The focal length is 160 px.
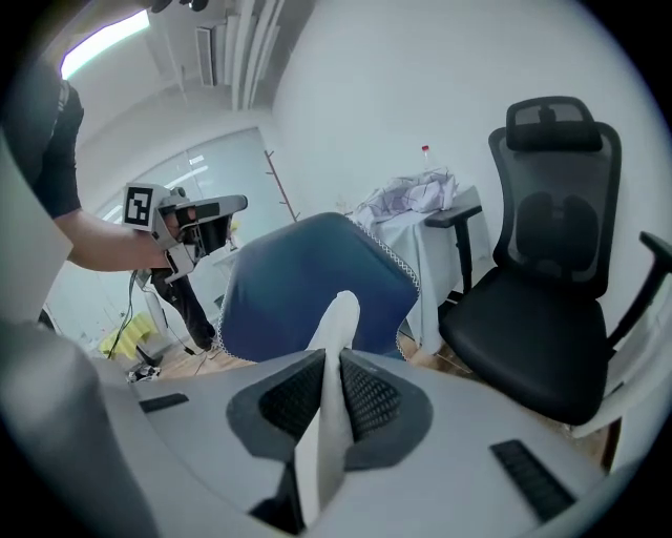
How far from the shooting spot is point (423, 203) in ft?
1.319

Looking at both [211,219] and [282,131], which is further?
[282,131]

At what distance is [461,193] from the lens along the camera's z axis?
0.485 metres

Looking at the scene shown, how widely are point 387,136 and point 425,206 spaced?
0.718 metres

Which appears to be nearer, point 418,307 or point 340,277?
point 340,277

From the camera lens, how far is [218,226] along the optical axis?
23.0cm

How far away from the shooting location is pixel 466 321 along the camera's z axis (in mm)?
354

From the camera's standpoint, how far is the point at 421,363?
692 millimetres

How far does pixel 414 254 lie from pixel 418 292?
0.153 m

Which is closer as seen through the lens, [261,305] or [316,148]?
[261,305]

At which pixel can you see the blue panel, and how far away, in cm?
(306, 285), 31.8 cm

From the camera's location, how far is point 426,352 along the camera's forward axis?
0.448 metres

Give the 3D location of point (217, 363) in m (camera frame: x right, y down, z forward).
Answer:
(-1.047, 0.800, 1.086)

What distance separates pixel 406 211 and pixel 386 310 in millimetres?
371

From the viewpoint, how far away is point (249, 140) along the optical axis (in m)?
1.576

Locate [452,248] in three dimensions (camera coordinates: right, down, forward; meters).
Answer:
(0.384, -0.079, 0.458)

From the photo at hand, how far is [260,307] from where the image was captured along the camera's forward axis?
12.30 inches

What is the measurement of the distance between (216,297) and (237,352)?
6.158 ft
